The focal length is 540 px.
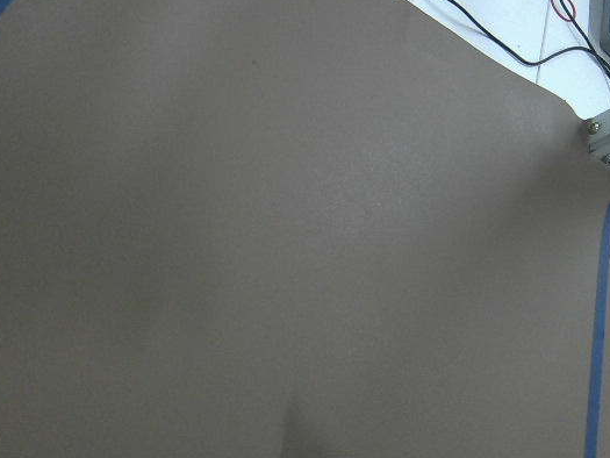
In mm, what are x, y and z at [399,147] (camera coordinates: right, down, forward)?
(58, -50, 333)

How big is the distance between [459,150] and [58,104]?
24.0 centimetres

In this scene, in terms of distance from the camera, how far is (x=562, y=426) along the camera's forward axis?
1.060ft

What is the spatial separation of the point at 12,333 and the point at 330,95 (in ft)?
0.684

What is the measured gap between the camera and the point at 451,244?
1.075 ft

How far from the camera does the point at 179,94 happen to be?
0.278 m

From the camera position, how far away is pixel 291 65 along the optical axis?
0.315 meters

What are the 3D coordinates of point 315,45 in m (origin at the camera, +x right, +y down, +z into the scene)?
(0.006, -0.112, 0.328)

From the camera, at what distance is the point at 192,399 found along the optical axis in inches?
9.33

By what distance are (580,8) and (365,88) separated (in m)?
0.493

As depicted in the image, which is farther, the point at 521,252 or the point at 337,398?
the point at 521,252

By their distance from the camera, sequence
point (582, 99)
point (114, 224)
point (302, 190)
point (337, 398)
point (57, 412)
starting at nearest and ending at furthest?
point (57, 412)
point (114, 224)
point (337, 398)
point (302, 190)
point (582, 99)

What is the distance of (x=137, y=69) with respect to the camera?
27.2cm

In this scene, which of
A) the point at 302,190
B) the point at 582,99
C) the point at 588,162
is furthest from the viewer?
the point at 582,99

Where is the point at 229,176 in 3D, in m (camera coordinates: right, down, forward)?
(-0.039, -0.027, 0.277)

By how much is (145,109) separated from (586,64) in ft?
1.872

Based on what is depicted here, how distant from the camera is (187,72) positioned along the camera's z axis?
284 millimetres

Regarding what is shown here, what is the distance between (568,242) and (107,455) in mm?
315

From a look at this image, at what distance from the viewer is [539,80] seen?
1.933ft

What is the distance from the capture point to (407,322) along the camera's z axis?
0.297 metres

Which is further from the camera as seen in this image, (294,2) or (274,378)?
(294,2)

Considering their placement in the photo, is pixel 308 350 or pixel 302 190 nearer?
pixel 308 350

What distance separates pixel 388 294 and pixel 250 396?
9.5 cm
